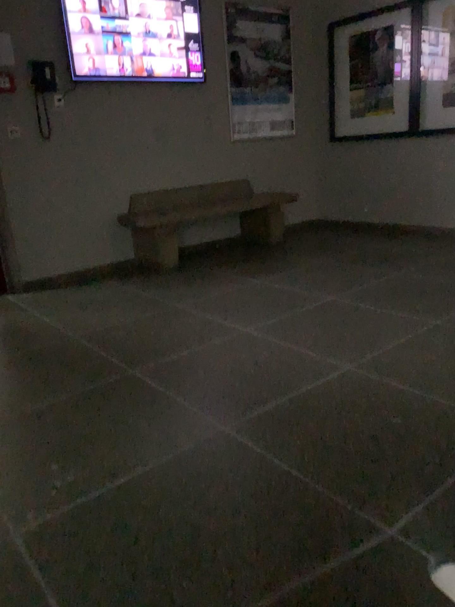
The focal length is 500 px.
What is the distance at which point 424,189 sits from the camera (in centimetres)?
459

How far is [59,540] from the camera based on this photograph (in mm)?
1298

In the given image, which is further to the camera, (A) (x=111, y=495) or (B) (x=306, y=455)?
(B) (x=306, y=455)

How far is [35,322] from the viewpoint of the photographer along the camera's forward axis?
3.06 meters

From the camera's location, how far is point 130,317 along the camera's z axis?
300 cm

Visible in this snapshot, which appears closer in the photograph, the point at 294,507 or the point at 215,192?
the point at 294,507

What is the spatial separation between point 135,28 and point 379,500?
3.94 m

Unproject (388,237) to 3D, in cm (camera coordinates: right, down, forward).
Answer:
(151, -55, 469)

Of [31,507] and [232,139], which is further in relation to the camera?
[232,139]

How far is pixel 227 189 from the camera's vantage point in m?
4.70

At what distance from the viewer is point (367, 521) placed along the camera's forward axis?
127cm

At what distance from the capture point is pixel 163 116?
4.39 metres

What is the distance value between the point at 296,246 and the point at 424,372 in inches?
106

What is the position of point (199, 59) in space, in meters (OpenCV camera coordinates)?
(-0.24, -2.10, 4.46)

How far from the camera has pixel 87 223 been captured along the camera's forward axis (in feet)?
13.5

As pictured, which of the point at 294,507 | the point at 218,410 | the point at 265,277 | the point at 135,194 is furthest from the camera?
the point at 135,194

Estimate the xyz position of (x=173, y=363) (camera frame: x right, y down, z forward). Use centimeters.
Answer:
(-25, 31, 234)

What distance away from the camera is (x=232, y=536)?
1277 mm

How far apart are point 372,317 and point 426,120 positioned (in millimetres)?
2600

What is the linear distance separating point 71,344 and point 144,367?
22.8 inches

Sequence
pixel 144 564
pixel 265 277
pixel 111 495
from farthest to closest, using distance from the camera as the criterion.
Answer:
pixel 265 277 > pixel 111 495 > pixel 144 564

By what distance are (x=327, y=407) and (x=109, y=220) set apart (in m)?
2.94

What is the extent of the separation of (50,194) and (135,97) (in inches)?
43.1
